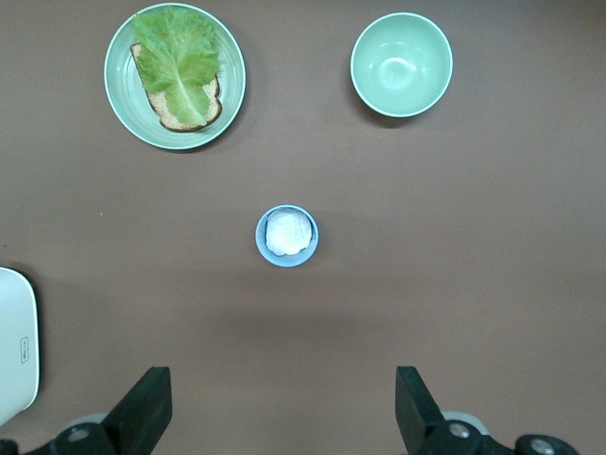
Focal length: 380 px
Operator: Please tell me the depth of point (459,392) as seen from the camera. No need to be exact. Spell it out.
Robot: Twenty-four inches.
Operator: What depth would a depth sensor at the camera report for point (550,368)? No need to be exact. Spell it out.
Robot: Twenty-four inches.
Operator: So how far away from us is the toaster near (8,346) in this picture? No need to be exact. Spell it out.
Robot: Twenty-one inches.
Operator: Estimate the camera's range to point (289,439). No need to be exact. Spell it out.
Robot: Twenty-four inches.
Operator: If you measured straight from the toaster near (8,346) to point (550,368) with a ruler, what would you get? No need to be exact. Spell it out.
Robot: Thirty-two inches.
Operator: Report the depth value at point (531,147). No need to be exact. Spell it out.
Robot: Twenty-two inches.
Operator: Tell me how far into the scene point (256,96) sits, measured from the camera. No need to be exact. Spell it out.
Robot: Twenty-two inches.
